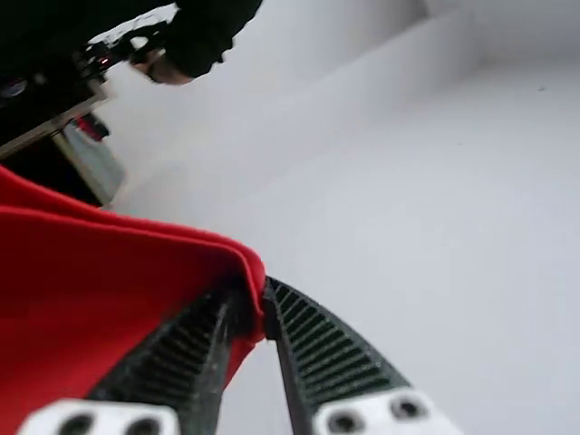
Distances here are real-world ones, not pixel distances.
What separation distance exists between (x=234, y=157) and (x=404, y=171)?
57.4 cm

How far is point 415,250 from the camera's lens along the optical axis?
70.8 cm

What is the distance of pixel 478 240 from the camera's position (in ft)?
2.23

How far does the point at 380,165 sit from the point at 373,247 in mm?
364

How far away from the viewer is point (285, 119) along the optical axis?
54.38 inches

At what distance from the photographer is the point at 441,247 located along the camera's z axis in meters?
0.69

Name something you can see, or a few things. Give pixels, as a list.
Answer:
- red shirt (101, 300)

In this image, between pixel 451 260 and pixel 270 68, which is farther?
pixel 270 68

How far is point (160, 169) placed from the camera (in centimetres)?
127.0

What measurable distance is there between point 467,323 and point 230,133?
3.229ft

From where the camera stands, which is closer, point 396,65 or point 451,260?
point 451,260

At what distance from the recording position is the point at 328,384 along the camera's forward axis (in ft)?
0.28

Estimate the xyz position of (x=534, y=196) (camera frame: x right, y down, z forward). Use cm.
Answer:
(44.2, -2.9, 73.4)

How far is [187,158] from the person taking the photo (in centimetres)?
129.3

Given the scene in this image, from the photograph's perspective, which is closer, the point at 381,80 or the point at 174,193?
the point at 174,193

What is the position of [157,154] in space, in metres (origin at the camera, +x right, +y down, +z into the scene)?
(-0.395, -0.179, 1.271)

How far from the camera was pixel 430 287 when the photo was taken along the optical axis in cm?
62.1

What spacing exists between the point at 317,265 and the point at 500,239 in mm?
306
